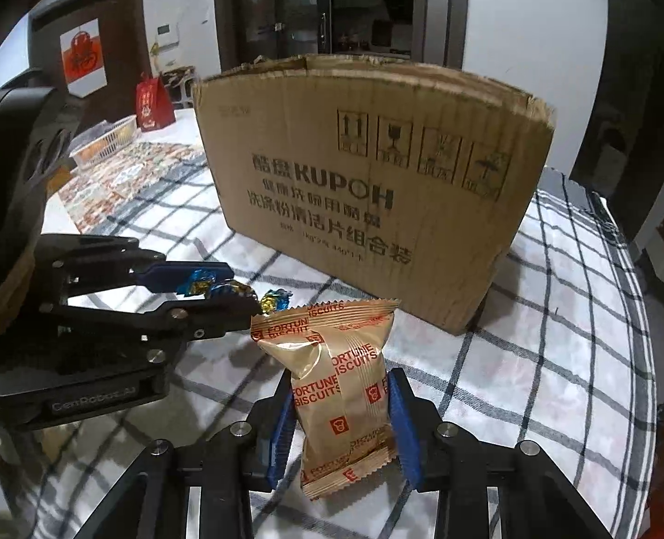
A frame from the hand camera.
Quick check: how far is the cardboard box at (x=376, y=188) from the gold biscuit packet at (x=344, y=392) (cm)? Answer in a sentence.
Measured in 3D, the distance from the cardboard box at (x=376, y=188) to the gold biscuit packet at (x=344, y=392) is 10.0 centimetres.
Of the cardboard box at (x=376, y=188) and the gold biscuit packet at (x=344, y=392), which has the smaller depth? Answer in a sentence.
Of the gold biscuit packet at (x=344, y=392) and the cardboard box at (x=376, y=188), the one nearer the lens is the gold biscuit packet.
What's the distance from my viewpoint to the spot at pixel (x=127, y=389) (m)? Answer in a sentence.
The range from the camera to the spot at pixel (x=127, y=389) is 0.067 metres.
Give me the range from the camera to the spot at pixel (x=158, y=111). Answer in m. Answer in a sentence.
Looking through the camera, the spot at pixel (x=158, y=111) is about 0.680 metres away.
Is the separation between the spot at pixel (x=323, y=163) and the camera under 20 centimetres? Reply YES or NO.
YES
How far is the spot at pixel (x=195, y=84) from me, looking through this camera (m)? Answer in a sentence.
The spot at pixel (x=195, y=84) lies at roughly 0.164 metres from the camera.
